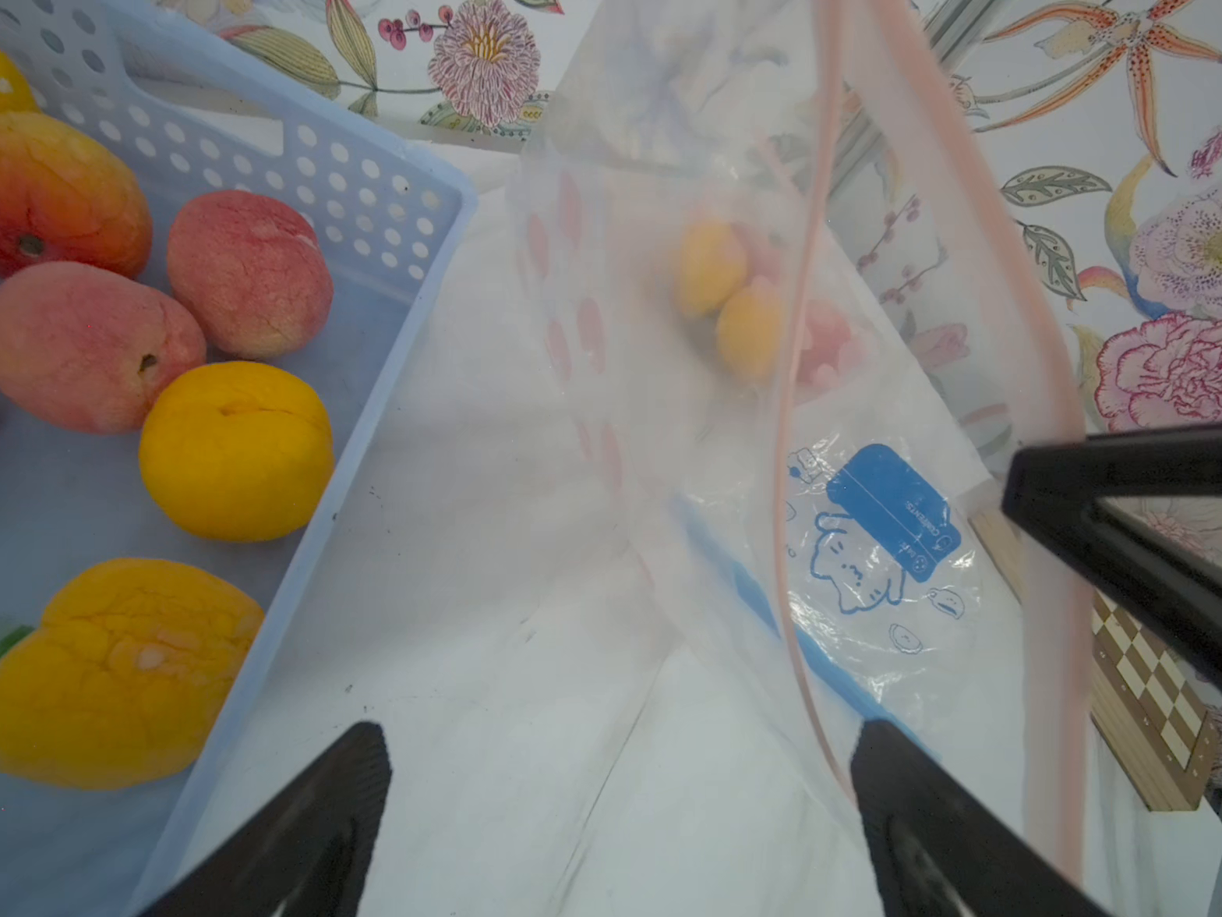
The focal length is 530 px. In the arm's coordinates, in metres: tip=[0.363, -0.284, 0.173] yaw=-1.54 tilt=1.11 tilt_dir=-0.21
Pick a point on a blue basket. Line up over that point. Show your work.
Blue basket: at (4, 852)
Going straight down, the gripper lands at: (453, 794)
Offset right in the picture ≈ -0.130 m
Offset up in the picture ≈ -0.017 m
Picture right, in the arm's axes = (cos(yaw), sin(yaw)) = (cos(-1.54), sin(-1.54)) = (0.031, -1.000)
Picture up, in the arm's axes = (-sin(yaw), cos(yaw)) = (1.000, 0.031)
Move = offset right × picture right + offset up × picture up = -0.130 × (0.031, -1.000) + (-0.017) × (1.000, 0.031) = (-0.021, 0.129) m
Target = tip + move = (0.363, -0.284) + (-0.021, 0.129) = (0.342, -0.155) m
Distance to move = √((-0.021)² + 0.129²) = 0.131 m
Lined up before moving (within 0.02 m)? 0.131 ≥ 0.02, so no
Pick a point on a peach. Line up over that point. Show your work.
Peach: at (87, 339)
Going straight down, the gripper lands at: (453, 794)
Offset right in the picture ≈ -0.156 m
Offset up in the picture ≈ 0.121 m
Picture right, in the arm's axes = (cos(yaw), sin(yaw)) = (cos(-1.54), sin(-1.54)) = (0.031, -1.000)
Picture up, in the arm's axes = (-sin(yaw), cos(yaw)) = (1.000, 0.031)
Move = offset right × picture right + offset up × picture up = -0.156 × (0.031, -1.000) + 0.121 × (1.000, 0.031) = (0.116, 0.160) m
Target = tip + move = (0.363, -0.284) + (0.116, 0.160) = (0.479, -0.124) m
Distance to move = √(0.116² + 0.160²) = 0.198 m
Lined up before moving (within 0.02 m)? 0.198 ≥ 0.02, so no
